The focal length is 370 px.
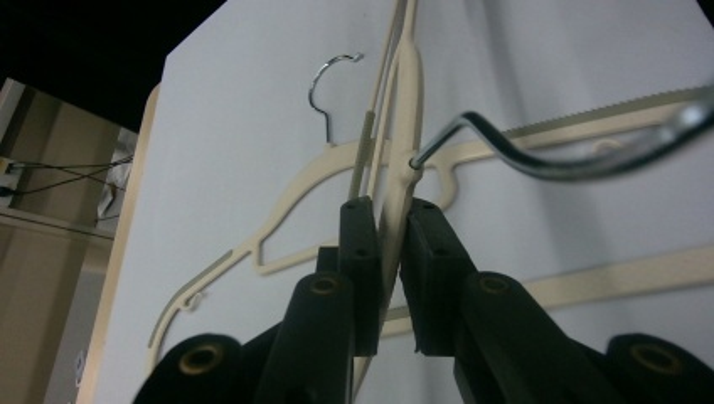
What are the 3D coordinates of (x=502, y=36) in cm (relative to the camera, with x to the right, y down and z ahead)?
(8.2, -9.4, 20.5)

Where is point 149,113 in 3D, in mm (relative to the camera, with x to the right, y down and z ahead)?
(-313, -133, 546)

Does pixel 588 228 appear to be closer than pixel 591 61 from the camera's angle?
Yes

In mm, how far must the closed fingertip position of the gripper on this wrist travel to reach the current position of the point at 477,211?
85

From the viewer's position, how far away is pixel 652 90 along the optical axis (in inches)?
6.01

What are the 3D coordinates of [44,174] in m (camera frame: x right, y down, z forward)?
(-1.077, -0.097, 1.248)

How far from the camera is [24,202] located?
3.919 ft

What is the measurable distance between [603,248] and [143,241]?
1.324 ft

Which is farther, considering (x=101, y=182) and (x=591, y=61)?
(x=101, y=182)

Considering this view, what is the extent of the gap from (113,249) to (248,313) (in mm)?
327

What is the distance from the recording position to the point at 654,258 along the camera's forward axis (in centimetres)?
13.4

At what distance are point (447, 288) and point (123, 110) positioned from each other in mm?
1369

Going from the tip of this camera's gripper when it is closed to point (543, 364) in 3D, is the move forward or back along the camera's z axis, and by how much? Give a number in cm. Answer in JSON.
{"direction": "back", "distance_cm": 6.1}

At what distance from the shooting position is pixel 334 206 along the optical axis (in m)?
0.241

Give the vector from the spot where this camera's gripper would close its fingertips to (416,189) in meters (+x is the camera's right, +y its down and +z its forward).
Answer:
(0.024, -0.015, 0.094)

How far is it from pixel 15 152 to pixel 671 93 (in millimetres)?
1642

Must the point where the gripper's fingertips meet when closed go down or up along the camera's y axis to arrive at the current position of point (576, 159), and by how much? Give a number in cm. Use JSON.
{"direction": "up", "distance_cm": 2.6}

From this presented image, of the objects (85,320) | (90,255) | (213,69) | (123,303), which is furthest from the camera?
(85,320)

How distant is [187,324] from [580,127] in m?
0.304

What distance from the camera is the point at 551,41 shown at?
18.7cm

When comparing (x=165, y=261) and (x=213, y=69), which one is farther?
(x=213, y=69)

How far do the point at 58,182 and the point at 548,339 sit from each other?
1641mm

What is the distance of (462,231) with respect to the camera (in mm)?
184

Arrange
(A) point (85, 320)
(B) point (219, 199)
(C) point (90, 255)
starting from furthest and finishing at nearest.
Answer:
(A) point (85, 320)
(C) point (90, 255)
(B) point (219, 199)

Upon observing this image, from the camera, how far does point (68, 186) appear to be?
1.308 metres

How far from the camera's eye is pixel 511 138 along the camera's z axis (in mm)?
181

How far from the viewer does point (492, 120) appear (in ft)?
0.632
